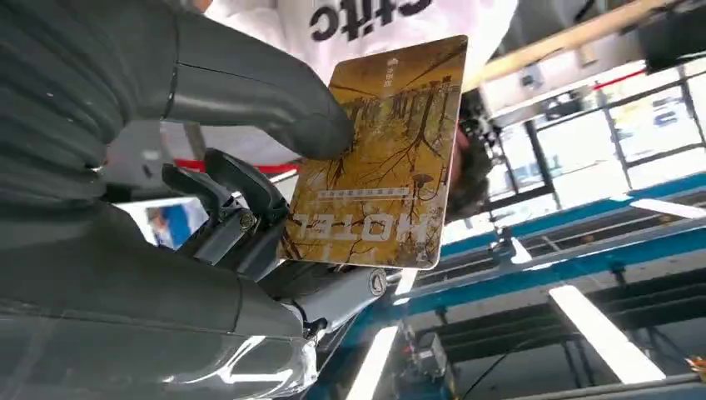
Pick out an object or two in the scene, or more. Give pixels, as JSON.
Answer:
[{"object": "card", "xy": [379, 158]}]

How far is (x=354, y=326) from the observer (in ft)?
13.630
